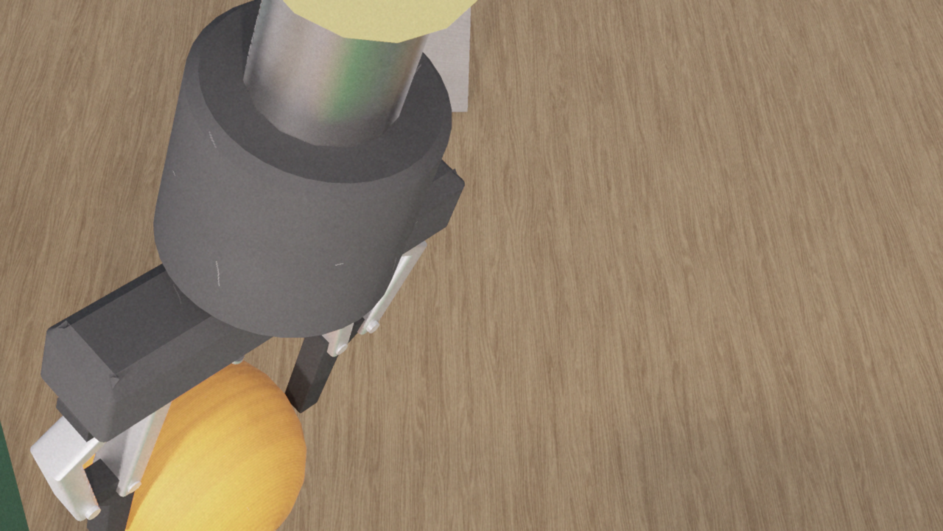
Prompt: Need depth of pixel (x=247, y=139) from the camera. Report lengths in cm.
Response: The image puts pixel (x=247, y=139) at a depth of 38.4 cm.

Prompt: Need depth of pixel (x=463, y=25) from the camera. Report lengths in cm.
Response: The image puts pixel (x=463, y=25) at a depth of 244.1 cm.

Prompt: Need depth of pixel (x=76, y=27) from the camera. Report lengths in cm.
Response: The image puts pixel (x=76, y=27) at a depth of 269.6 cm.

Prompt: Need depth of pixel (x=211, y=226) from the camera. Report lengths in cm.
Response: The image puts pixel (x=211, y=226) at a depth of 40.2 cm.

Prompt: Need depth of pixel (x=332, y=335) from the camera. Report lengths in cm.
Response: The image puts pixel (x=332, y=335) at a depth of 52.8 cm.

Prompt: Need depth of pixel (x=521, y=158) from the camera. Report lengths in cm.
Response: The image puts pixel (x=521, y=158) at a depth of 248.0 cm.

